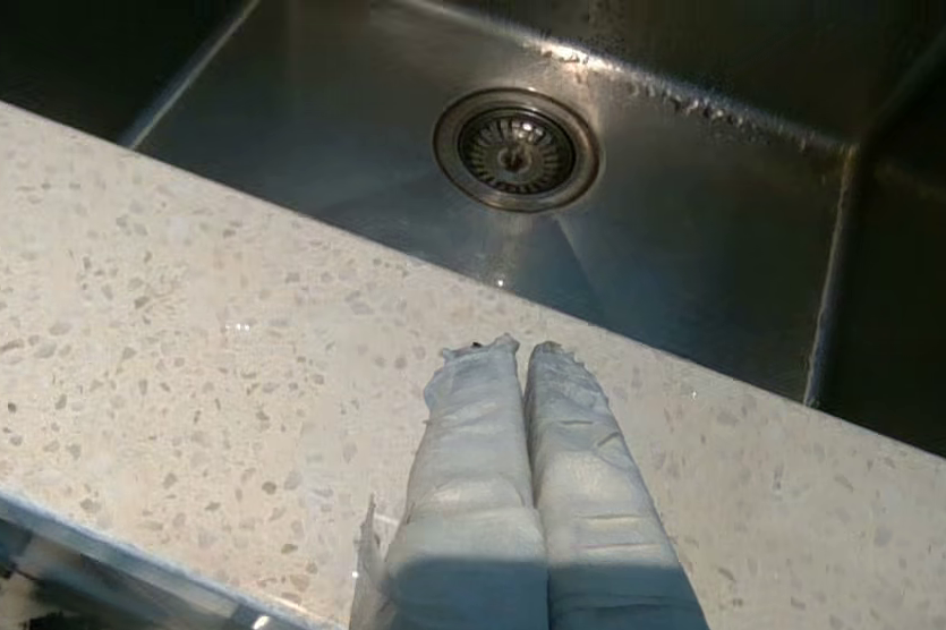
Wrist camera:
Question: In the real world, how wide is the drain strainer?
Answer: Roughly 11.7cm.

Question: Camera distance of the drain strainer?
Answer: Roughly 52.8cm.

